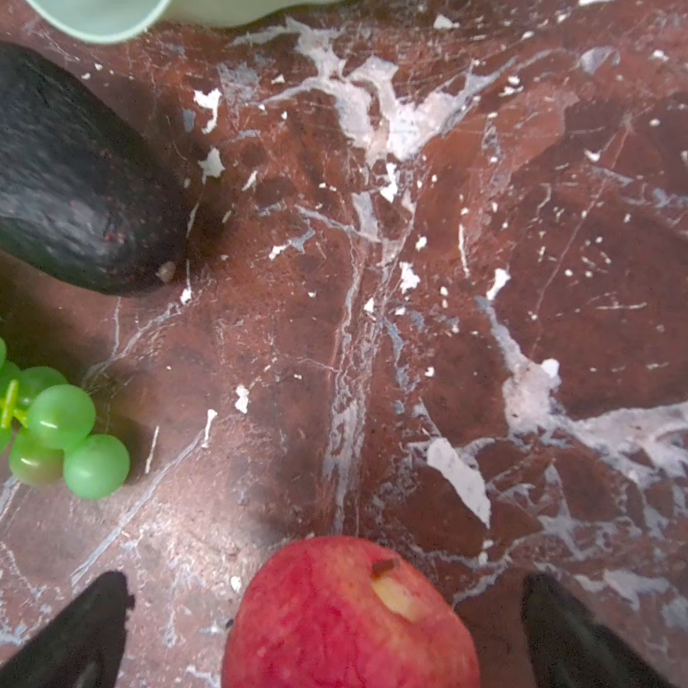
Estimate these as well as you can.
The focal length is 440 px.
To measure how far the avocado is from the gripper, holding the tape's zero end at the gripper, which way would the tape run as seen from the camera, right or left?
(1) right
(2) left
2
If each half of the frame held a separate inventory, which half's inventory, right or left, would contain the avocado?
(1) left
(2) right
1
